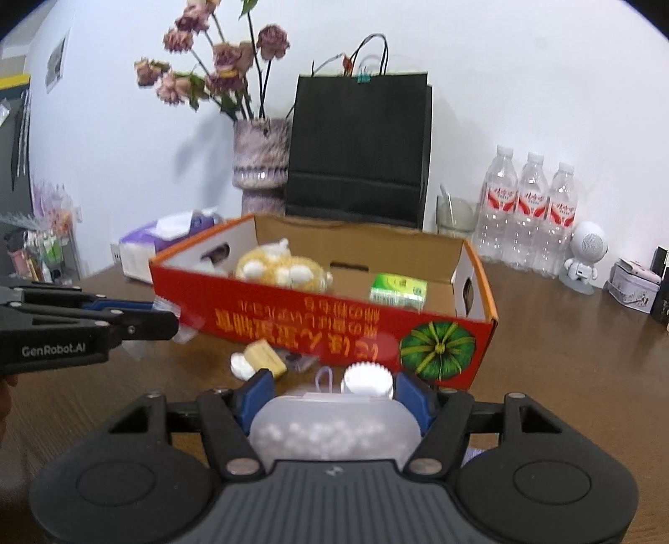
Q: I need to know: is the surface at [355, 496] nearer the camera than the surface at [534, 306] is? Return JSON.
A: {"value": true}
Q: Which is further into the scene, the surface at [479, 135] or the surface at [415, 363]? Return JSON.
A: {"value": "surface at [479, 135]"}
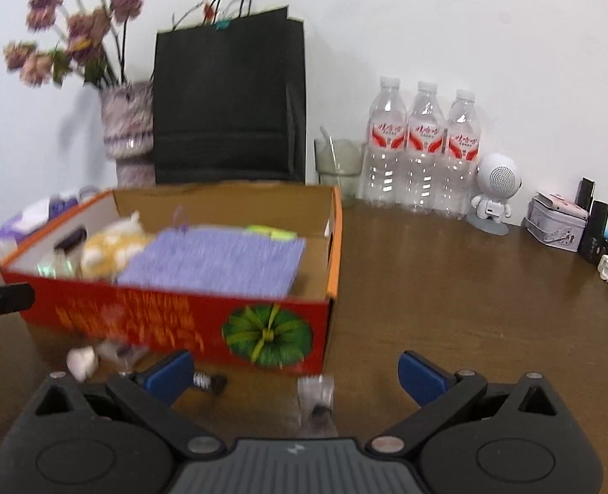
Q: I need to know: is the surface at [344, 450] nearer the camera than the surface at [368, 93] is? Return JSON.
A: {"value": true}
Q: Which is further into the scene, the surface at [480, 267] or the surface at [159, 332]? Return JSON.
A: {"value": "surface at [480, 267]"}
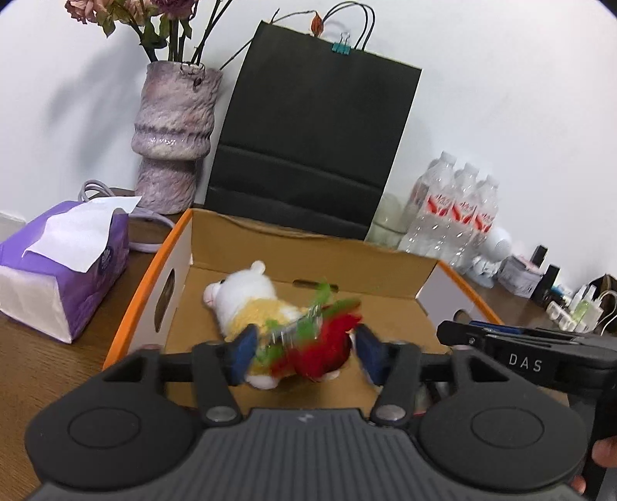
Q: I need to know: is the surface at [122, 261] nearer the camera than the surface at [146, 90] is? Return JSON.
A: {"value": true}
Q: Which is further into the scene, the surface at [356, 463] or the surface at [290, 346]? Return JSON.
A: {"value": "surface at [290, 346]"}
